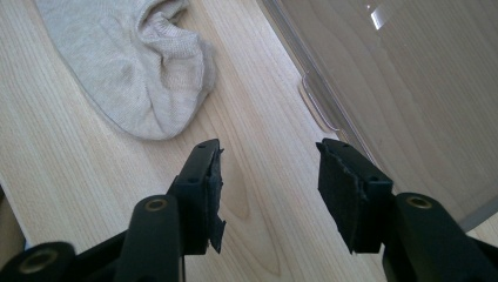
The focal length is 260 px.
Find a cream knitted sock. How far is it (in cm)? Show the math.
Pixel: (139, 61)
Edges: (72, 69), (214, 69)
Size in the image = 214 - 72 = 142 px
Real size ~ 8.9 cm
Depth = focal length * real size / size in the image = 260 * 8.9 / 142 = 16.3 cm
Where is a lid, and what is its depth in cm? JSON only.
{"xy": [396, 56], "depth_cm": 18.0}
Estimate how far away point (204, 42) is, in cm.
16.9
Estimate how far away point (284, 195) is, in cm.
16.3
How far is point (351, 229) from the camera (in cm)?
7.4
